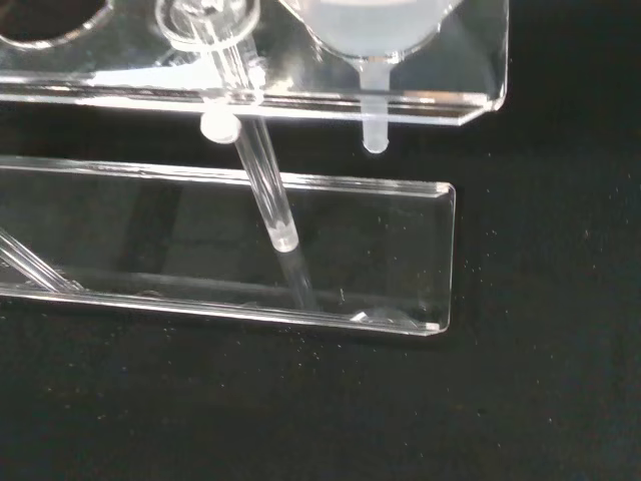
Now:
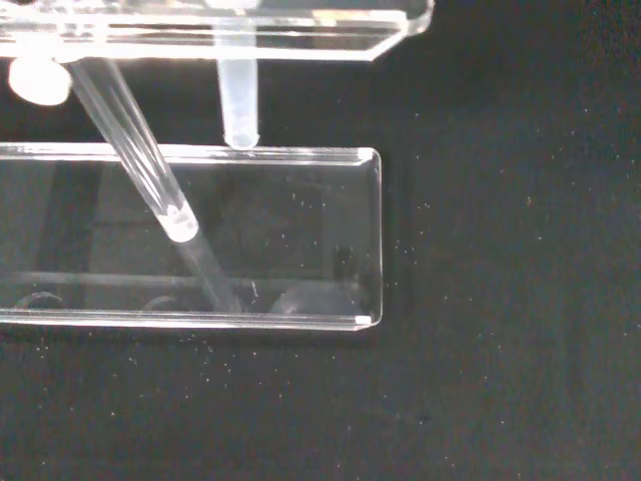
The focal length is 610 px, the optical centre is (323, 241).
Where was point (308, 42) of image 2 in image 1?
[416, 112]
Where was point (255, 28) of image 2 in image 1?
[383, 102]
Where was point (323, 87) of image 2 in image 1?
[407, 127]
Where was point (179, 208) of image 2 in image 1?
[286, 224]
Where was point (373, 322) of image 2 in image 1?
[441, 329]
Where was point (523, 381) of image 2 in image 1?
[571, 388]
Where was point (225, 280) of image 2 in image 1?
[318, 284]
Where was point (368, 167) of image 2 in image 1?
[444, 199]
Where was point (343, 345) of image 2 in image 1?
[414, 345]
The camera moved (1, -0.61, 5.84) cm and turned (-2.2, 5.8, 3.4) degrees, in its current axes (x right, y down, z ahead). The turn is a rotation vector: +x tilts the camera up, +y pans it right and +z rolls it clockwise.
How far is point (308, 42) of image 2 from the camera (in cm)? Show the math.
In image 1: (416, 112)
Lens distortion: small
With the camera's turn undone = (416, 112) rotated by (2.2, -5.8, -3.4) degrees = (346, 85)
Parallax in y = 85 - 42 = 43 px
Pixels from centre = 85 - 241 = -156 px
Depth = (focal length × move down - pixels from centre × move ahead) / parallax = (610 × (-0.61) - (-156) × 5.84) / 43 = (-372.1 - (-911.04)) / 43 = 538.94 / 43 = 12.5 cm
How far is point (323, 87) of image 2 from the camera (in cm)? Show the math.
In image 1: (407, 127)
Lens distortion: small
With the camera's turn undone = (407, 127) rotated by (2.2, -5.8, -3.4) degrees = (338, 101)
Parallax in x = 338 - 323 = 15 px
Pixels from centre = 338 - 323 = 15 px
Depth = (focal length × move right - pixels from centre × move ahead) / parallax = (610 × 1 - 15 × 5.84) / 15 = (610 - 87.6) / 15 = 522.4 / 15 = 34.8 cm
